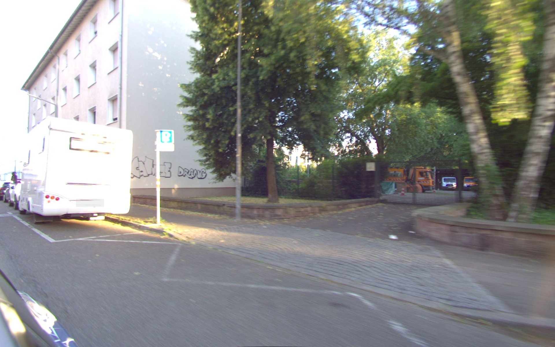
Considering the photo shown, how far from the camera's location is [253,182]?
836 inches

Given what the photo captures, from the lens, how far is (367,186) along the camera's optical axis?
15.7m

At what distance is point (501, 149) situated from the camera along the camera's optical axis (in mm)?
10833

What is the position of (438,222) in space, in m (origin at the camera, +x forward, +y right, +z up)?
(6.17, 3.55, -1.04)

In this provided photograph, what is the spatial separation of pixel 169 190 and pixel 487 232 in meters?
16.2

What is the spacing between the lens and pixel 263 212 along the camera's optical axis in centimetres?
971

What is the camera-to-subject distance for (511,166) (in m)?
10.9

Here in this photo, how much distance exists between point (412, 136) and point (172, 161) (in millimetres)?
23936

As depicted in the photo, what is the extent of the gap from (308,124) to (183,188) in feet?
34.4

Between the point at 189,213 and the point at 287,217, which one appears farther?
the point at 189,213

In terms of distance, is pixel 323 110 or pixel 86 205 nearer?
pixel 86 205

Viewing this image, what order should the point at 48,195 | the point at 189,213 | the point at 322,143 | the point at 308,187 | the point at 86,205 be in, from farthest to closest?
the point at 308,187, the point at 322,143, the point at 189,213, the point at 86,205, the point at 48,195

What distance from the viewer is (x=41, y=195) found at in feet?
26.4

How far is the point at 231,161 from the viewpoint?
1417 centimetres

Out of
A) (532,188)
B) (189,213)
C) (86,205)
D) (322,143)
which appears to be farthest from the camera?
(322,143)

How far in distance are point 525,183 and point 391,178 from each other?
8628mm

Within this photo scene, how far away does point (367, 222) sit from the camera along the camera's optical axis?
28.4 ft

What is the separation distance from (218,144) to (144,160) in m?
6.71

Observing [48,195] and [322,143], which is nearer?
[48,195]

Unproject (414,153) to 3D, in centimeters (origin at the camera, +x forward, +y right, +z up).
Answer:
(2967, 1453, 195)

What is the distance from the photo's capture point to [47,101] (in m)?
30.4

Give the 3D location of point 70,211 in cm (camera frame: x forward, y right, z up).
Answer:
(837, -588, -109)

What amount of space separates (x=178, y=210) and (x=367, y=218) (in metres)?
8.06
